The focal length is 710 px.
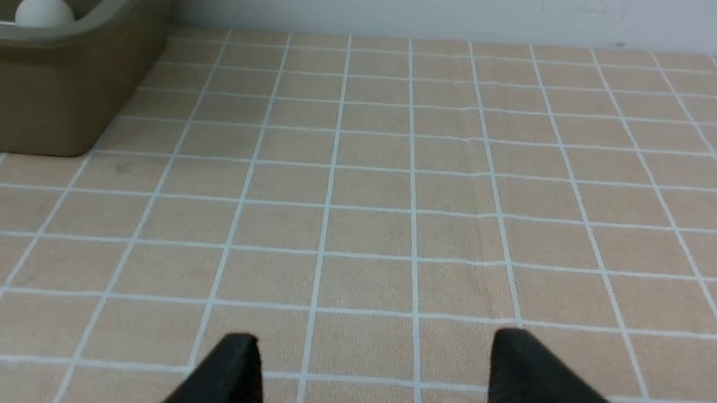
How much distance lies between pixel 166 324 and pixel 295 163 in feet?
0.46

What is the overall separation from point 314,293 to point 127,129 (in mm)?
187

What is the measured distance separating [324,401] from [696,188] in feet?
0.89

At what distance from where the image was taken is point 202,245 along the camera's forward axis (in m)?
0.36

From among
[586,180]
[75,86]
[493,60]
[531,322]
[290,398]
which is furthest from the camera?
[493,60]

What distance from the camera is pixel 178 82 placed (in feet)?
1.64

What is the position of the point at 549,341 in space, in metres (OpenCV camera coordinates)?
(0.087, 0.064, 0.325)

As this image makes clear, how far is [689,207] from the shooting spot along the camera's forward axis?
41.3 centimetres

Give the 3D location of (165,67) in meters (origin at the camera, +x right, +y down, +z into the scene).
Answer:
(-0.140, -0.097, 0.518)

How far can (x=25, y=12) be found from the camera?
1.650 ft

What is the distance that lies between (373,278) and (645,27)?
0.36 m

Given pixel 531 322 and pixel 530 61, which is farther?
pixel 530 61

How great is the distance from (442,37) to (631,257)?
27.3 cm

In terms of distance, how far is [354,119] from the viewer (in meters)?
0.47

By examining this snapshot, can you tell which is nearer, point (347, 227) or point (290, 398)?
point (290, 398)

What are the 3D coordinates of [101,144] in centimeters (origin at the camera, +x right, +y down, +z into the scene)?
(-15.6, -3.5, 43.4)

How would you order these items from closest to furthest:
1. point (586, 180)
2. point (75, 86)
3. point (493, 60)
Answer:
point (75, 86)
point (586, 180)
point (493, 60)

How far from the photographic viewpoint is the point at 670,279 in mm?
364

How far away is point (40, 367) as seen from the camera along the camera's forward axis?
29.8 cm

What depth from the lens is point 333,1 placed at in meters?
0.57

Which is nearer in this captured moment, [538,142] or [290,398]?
[290,398]

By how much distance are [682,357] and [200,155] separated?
281 millimetres

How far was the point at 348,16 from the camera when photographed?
0.57m
